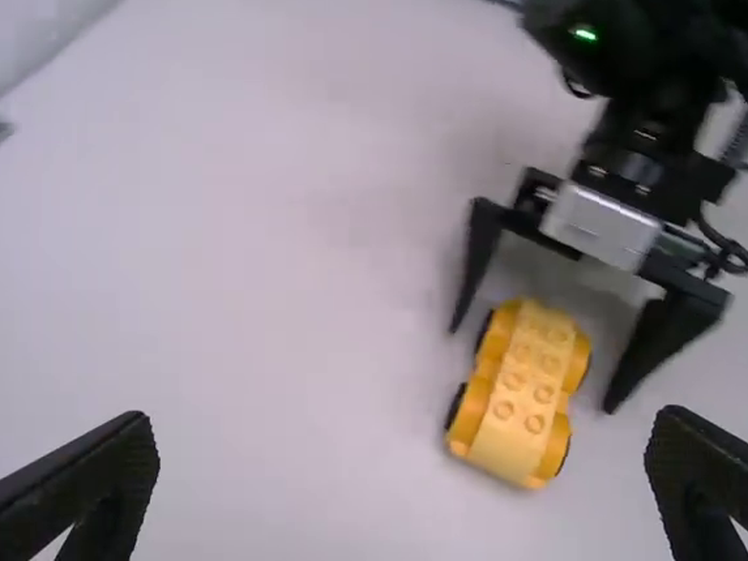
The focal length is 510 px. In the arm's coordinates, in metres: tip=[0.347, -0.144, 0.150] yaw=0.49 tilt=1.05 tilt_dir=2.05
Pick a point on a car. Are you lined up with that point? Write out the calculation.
Car: at (517, 385)
Spot straight below the gripper: (392, 533)
Offset right in the picture ≈ 0.062 m
Offset up in the picture ≈ 0.062 m
Picture right, in the arm's axes = (cos(yaw), sin(yaw)) = (cos(0.49), sin(0.49)) = (0.882, 0.471)
Picture up, in the arm's axes = (-sin(yaw), cos(yaw)) = (-0.471, 0.882)
Move = offset right × picture right + offset up × picture up = 0.062 × (0.882, 0.471) + 0.062 × (-0.471, 0.882) = (0.025, 0.084) m
Target = tip + move = (0.347, -0.144) + (0.025, 0.084) = (0.372, -0.060) m
Length of the move = √(0.025² + 0.084²) = 0.088 m
Lined up (within 0.02 m)? 0.088 ≥ 0.02, so no
